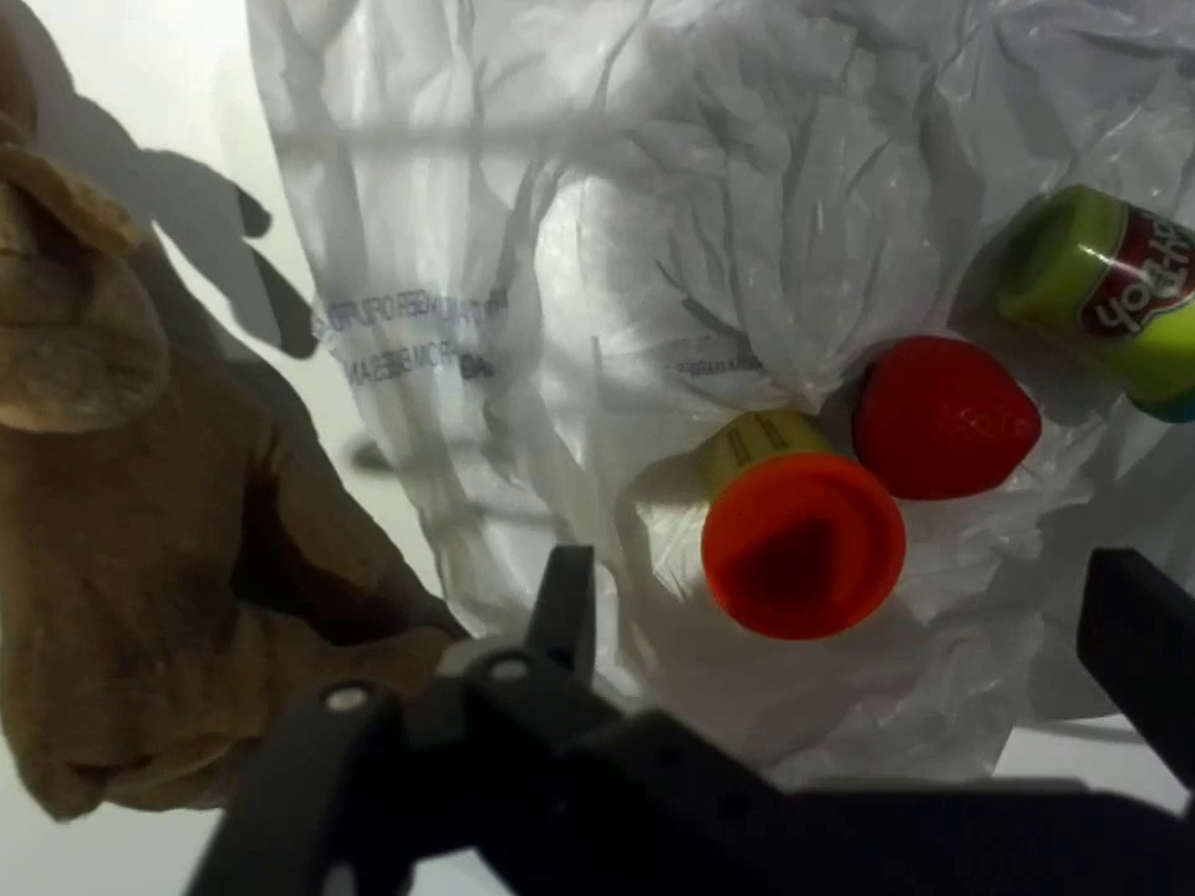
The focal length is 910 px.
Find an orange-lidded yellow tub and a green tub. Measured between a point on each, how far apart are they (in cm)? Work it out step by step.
Orange-lidded yellow tub: at (804, 546), depth ≈ 22.9 cm
Green tub: at (1113, 285), depth ≈ 22.3 cm
Gap in the image plane ≈ 9.8 cm
Depth gap = 22.9 - 22.3 = 0.6 cm
Total distance = √(gap in the image plane² + depth gap²) = √(9.8² + 0.6²) = 9.8 cm
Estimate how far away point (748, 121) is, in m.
0.23
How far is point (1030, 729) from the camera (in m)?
0.34
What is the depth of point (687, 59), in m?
0.22
